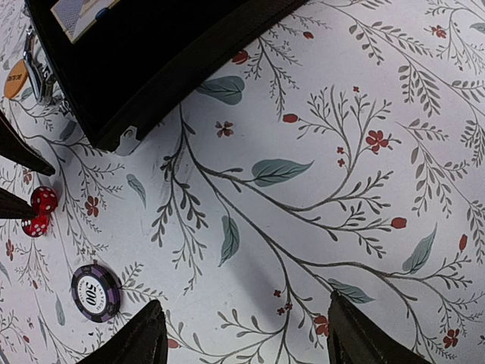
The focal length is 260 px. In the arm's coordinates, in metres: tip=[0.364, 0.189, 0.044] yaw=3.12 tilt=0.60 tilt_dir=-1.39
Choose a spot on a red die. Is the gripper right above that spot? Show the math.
Red die: at (42, 200)
Where the gripper would land: (256, 288)
Error right in the image: about -0.150 m
Error up in the image: about 0.049 m
Image right, in the arm's axes = (cos(yaw), sin(yaw)) = (cos(3.12), sin(3.12)) = (-1.000, 0.022)
Image up, in the arm's axes = (-sin(yaw), cos(yaw)) = (-0.022, -1.000)
Move = error right * image right + error up * image up = -0.150 * (-1.000, 0.022) + 0.049 * (-0.022, -1.000) = (0.149, -0.052) m
New position = tip + move = (0.364, 0.189) + (0.149, -0.052) = (0.513, 0.137) m
Length of the move = sqrt(0.149^2 + (-0.052)^2) = 0.158 m
Lined up (within 0.02 m)? 0.158 >= 0.02, so no
